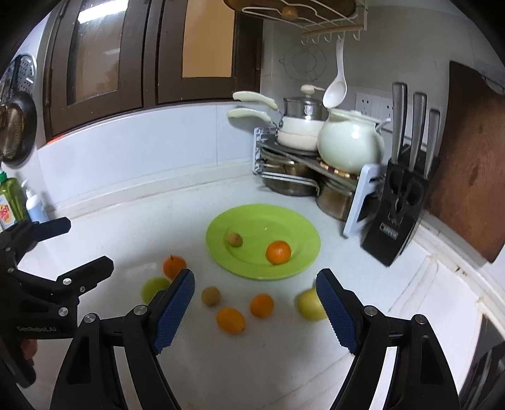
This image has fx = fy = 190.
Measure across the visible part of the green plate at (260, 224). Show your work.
Real size ≈ 21.4 cm
Edge pixels: (206, 234), (319, 249)
Size in the image = √((319 − 206)² + (249 − 234)²) = 114 px
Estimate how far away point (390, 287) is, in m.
0.279
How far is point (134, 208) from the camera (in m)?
0.461
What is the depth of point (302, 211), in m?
0.488
